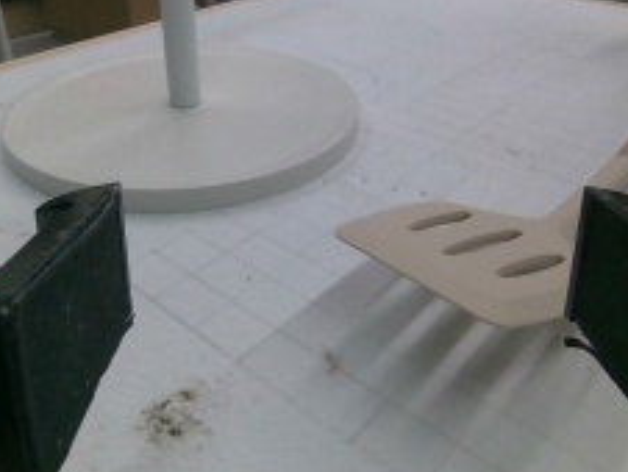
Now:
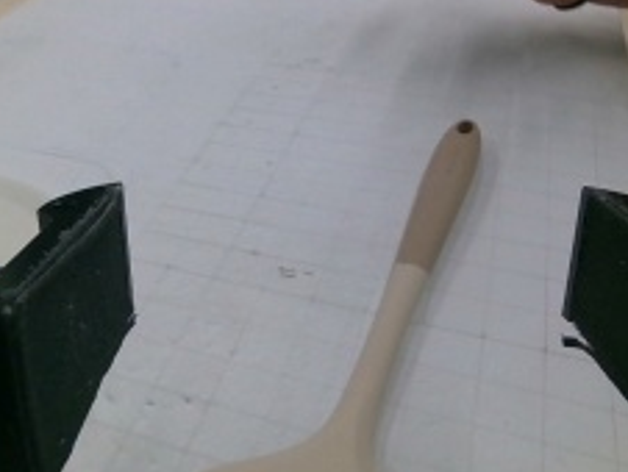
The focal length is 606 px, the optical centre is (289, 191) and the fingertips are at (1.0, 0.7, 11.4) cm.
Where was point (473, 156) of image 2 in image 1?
out of view
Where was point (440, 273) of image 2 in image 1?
out of view
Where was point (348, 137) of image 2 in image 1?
[582, 95]
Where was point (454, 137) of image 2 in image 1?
out of view
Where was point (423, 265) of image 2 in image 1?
out of view
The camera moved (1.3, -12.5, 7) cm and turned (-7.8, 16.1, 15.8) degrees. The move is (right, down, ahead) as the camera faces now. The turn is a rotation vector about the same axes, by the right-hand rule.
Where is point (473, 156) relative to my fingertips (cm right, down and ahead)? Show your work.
Match in image 1: out of view, so can't triangulate
Depth by eye ≈ 31.3 cm
Right of the camera = (x - centre x) * depth / focal length = (473 - 289) * 31.3 / 606 = 9.5 cm
Down from the camera = (y - centre y) * depth / focal length = (156 - 191) * 31.3 / 606 = -1.8 cm
Offset = (right, down, depth) - fingertips = (9.5, -1.8, 31.3) - (1.0, 0.7, 11.4) = (8.5, -2.5, 19.9) cm
Between the fingers? no
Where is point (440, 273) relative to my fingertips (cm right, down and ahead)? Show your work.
Match in image 1: out of view, so can't triangulate
Depth by eye ≈ 27.1 cm
Right of the camera = (x - centre x) * depth / focal length = (440 - 289) * 27.1 / 606 = 6.8 cm
Down from the camera = (y - centre y) * depth / focal length = (273 - 191) * 27.1 / 606 = 3.7 cm
Offset = (right, down, depth) - fingertips = (6.8, 3.7, 27.1) - (1.0, 0.7, 11.4) = (5.8, 3.0, 15.7) cm
Between the fingers? no
